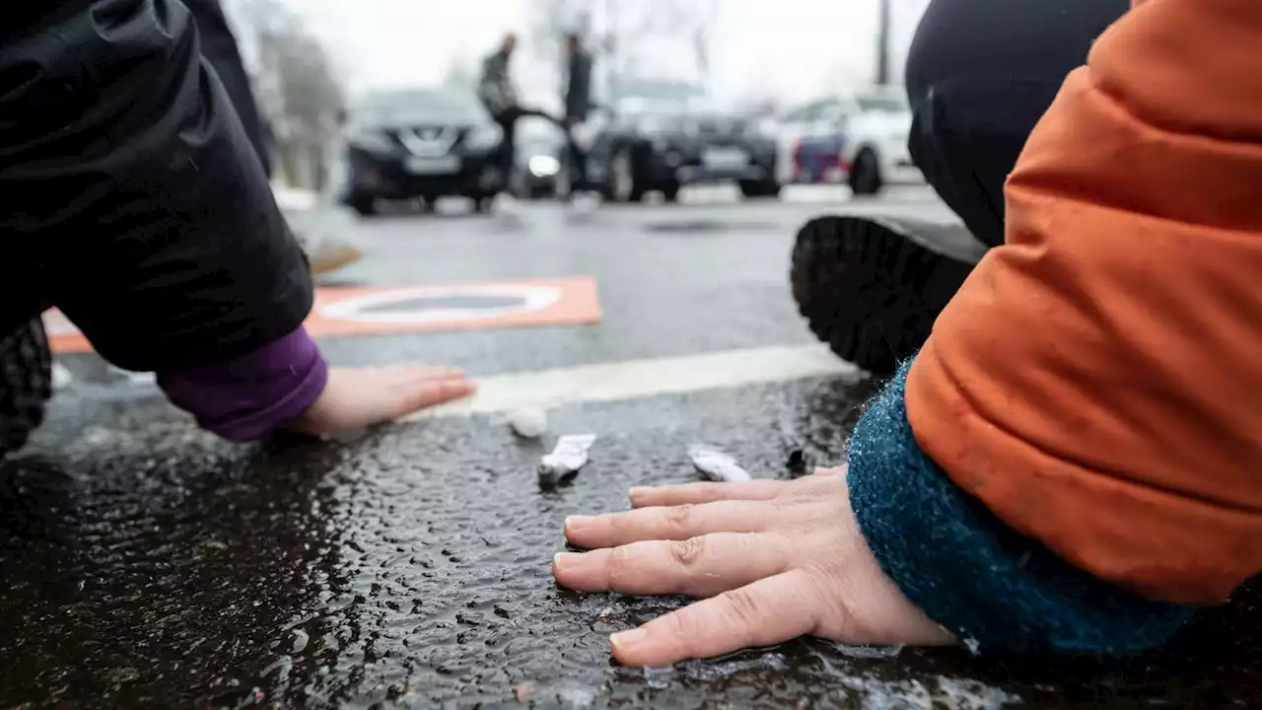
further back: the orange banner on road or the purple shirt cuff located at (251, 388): the orange banner on road
